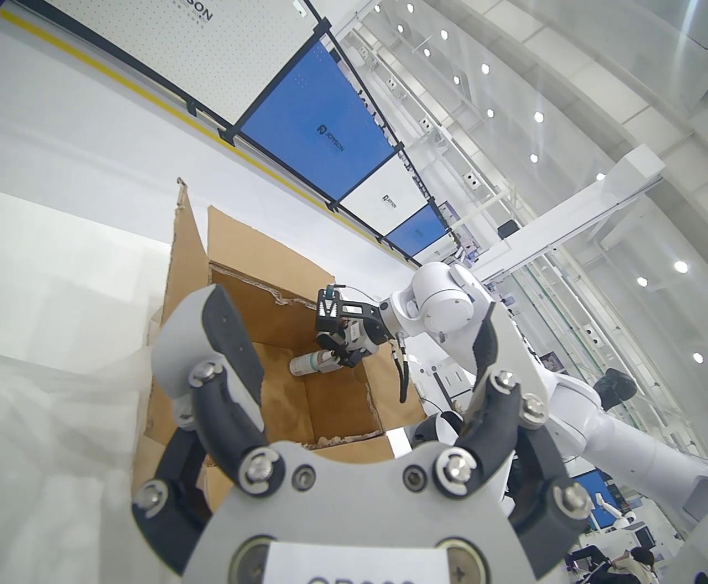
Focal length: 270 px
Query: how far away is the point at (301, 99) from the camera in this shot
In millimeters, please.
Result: Seen from the camera, the point at (301, 99) lies at a depth of 2150 mm.
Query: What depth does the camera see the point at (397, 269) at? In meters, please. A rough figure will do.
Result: The camera is separated from the point at (397, 269) by 4.54 m.
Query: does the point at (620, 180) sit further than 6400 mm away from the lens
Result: No
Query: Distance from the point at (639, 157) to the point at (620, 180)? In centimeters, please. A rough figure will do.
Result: The straight-line distance between the point at (620, 180) and the point at (639, 157) is 42 cm.
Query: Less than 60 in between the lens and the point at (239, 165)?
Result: No
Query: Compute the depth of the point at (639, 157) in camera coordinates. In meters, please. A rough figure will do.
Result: Looking through the camera, the point at (639, 157) is about 3.56 m away.
